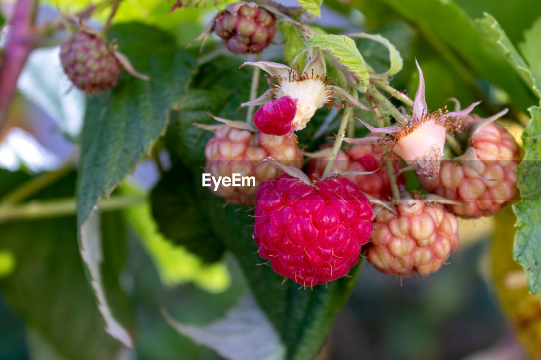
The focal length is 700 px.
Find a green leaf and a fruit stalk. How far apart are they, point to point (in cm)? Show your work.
Green leaf: pixel (129, 112), depth ~ 14.9 cm
Fruit stalk: pixel (389, 161), depth ~ 11.9 cm
Gap in the image plane ~ 5.2 cm
Depth gap = 14.9 - 11.9 = 3.0 cm
Straight-line distance = sqrt(gap in the image plane**2 + depth gap**2) = sqrt(5.2**2 + 3.0**2) = 6.0 cm
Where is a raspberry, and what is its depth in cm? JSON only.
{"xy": [311, 227], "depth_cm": 11.6}
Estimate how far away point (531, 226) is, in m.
0.125
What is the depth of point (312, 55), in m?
0.114
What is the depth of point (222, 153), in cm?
12.3
